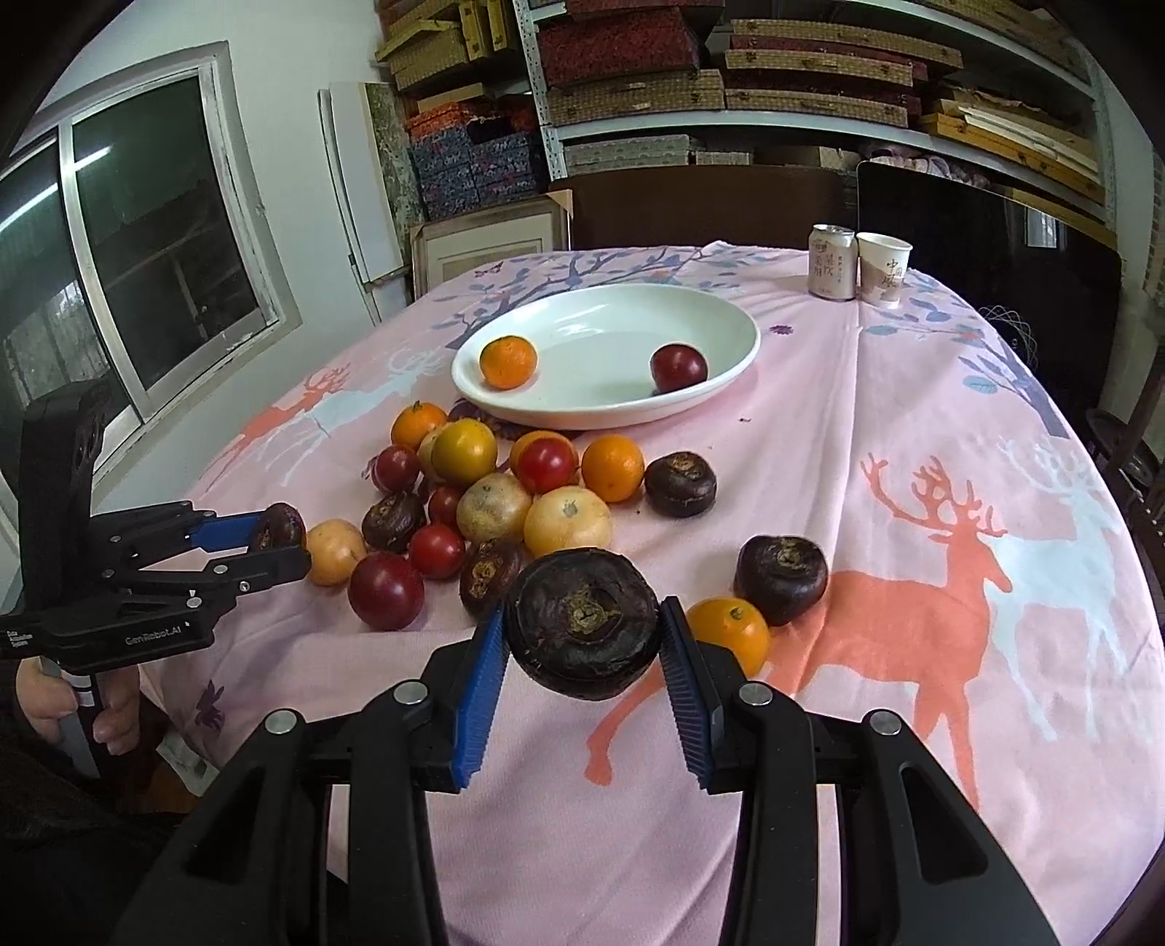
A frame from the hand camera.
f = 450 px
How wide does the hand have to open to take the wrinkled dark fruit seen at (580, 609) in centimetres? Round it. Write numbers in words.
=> four centimetres
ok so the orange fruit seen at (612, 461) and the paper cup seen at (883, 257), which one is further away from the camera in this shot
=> the paper cup
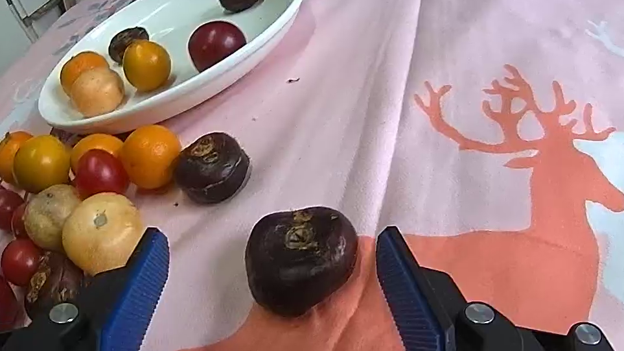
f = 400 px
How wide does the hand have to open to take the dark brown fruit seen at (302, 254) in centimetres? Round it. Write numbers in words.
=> four centimetres
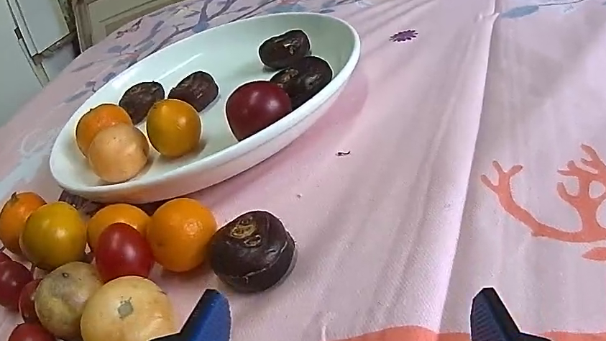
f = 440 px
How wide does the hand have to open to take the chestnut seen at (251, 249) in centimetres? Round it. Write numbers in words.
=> four centimetres
